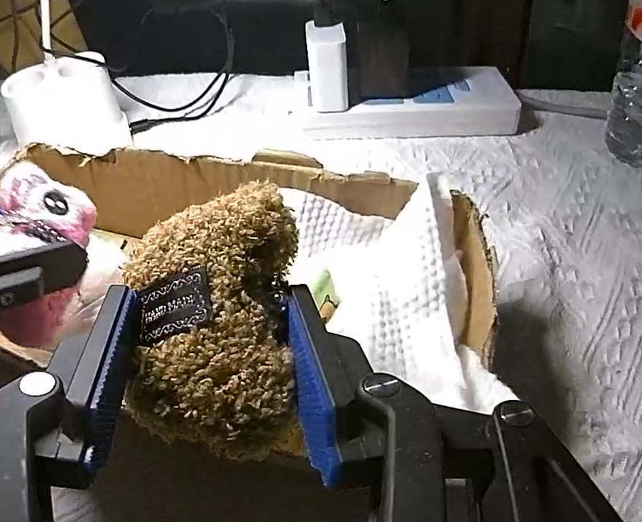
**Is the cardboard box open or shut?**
The cardboard box is open at the top.

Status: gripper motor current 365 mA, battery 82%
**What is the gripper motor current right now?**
365 mA

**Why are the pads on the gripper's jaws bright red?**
The pads on the gripper's jaws are actually blue, not red.

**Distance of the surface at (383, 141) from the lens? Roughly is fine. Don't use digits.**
Thirty-five centimetres

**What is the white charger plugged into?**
It is plugged into the white power strip behind the cardboard box.

